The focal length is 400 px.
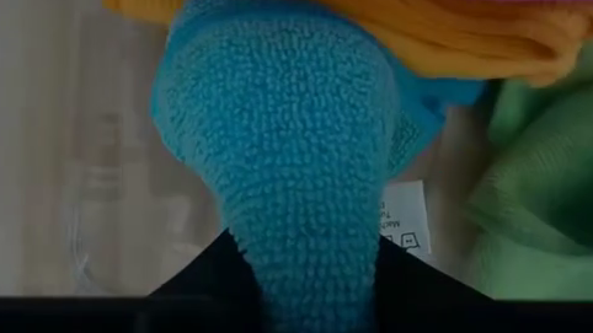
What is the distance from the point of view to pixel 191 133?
79 millimetres

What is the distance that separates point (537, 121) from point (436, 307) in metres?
0.115

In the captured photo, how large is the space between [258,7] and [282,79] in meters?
0.021

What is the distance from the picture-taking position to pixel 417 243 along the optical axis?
170 millimetres

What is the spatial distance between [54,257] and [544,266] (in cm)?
16.8

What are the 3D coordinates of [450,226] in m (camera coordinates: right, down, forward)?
(0.065, 0.025, 0.175)

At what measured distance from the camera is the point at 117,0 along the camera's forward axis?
9.6cm

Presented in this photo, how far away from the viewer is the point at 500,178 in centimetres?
14.1

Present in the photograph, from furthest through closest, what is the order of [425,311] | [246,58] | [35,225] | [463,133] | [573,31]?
[463,133] → [35,225] → [573,31] → [246,58] → [425,311]

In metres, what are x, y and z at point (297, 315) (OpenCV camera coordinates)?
(0.000, 0.024, 0.064)

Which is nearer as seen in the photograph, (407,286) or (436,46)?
(407,286)

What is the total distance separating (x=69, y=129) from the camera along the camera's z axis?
0.415ft

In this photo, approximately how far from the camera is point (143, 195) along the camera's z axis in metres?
0.139

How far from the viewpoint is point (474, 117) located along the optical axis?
160 millimetres

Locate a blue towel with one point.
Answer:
(278,114)

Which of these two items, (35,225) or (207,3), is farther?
(35,225)

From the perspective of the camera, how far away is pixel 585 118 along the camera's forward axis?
0.137 meters

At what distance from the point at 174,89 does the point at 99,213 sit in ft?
0.249

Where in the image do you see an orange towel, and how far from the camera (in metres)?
[444,35], 0.099 metres
